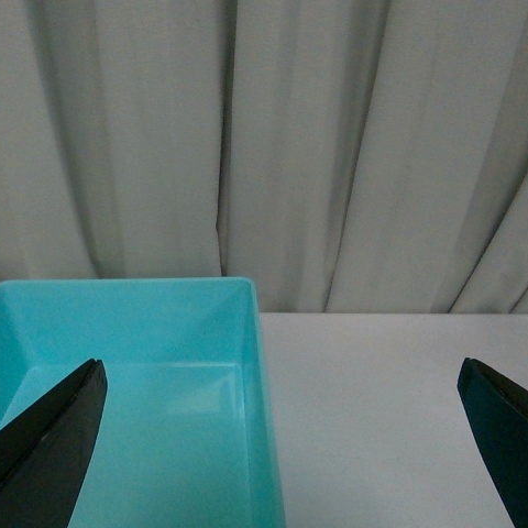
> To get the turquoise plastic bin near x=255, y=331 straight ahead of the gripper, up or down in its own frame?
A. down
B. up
A
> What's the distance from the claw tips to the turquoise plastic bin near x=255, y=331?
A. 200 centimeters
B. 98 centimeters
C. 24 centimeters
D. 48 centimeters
C
